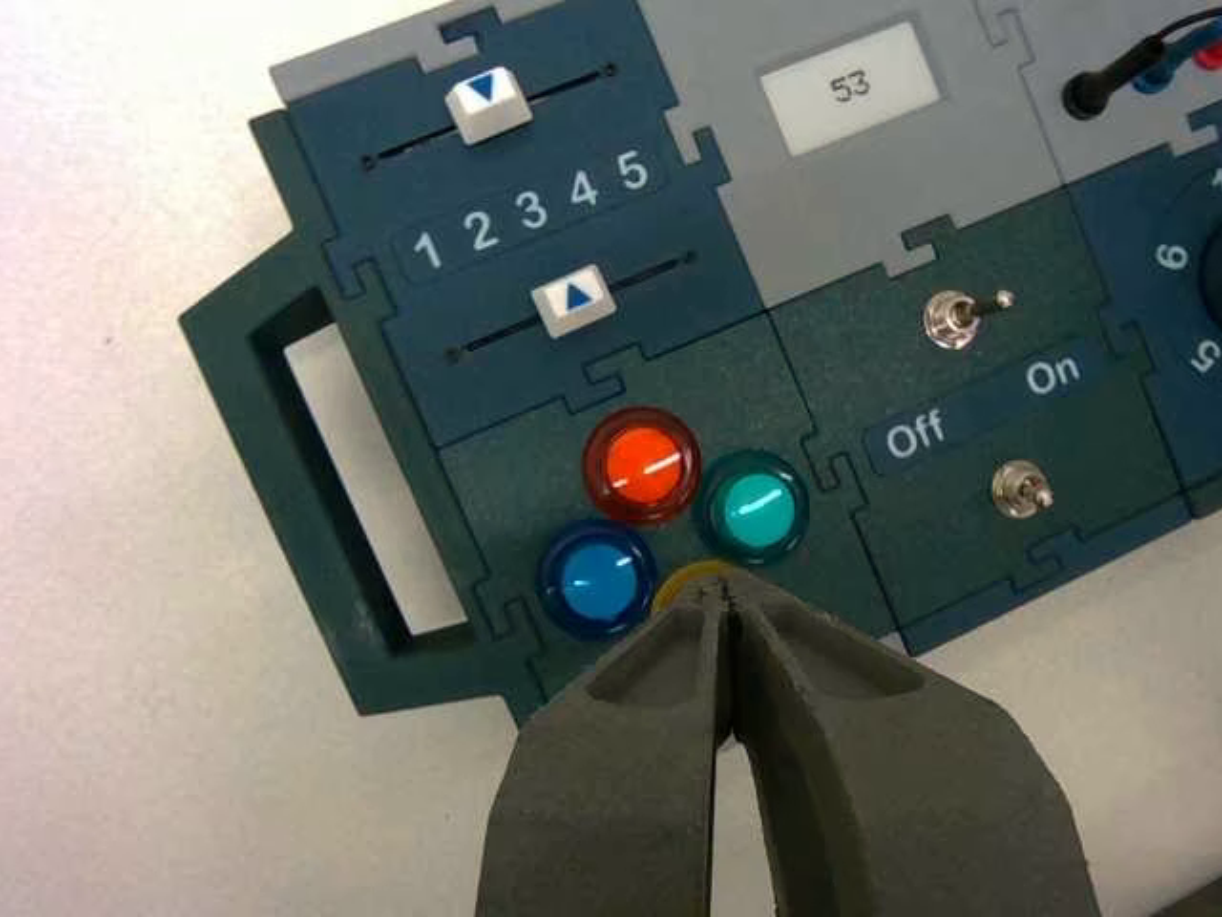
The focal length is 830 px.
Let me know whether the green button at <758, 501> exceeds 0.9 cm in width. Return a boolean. True
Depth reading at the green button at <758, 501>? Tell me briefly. About 22.6 cm.
